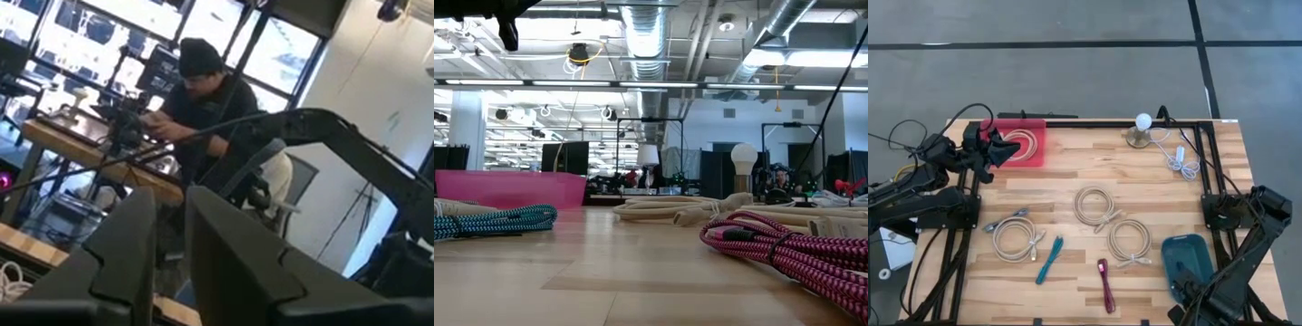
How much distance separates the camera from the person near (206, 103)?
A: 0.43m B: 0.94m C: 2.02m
C
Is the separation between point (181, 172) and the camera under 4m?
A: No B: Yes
B
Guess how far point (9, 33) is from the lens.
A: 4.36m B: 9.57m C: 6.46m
A
